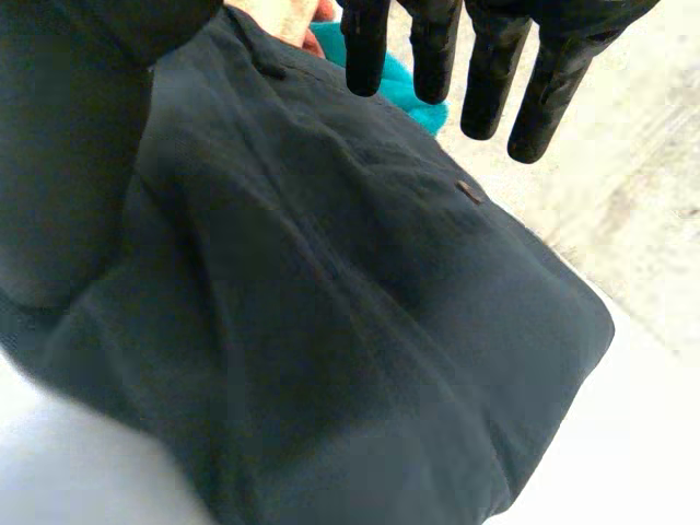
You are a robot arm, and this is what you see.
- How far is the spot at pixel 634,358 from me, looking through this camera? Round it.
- about 41 centimetres
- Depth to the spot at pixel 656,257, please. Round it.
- about 57 centimetres
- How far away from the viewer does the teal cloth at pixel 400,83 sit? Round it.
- about 53 centimetres
